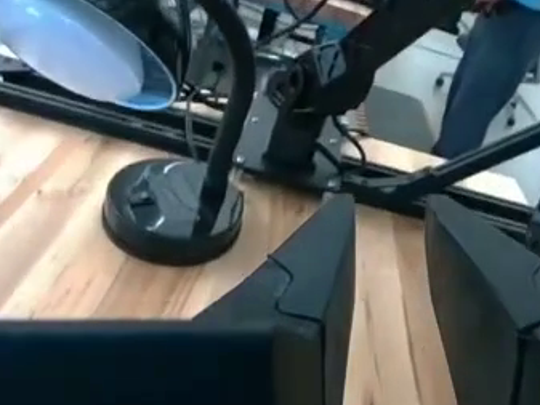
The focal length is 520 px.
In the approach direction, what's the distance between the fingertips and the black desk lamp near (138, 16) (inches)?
8 in forward.
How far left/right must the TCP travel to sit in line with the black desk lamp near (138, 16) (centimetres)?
Around 13 cm left.
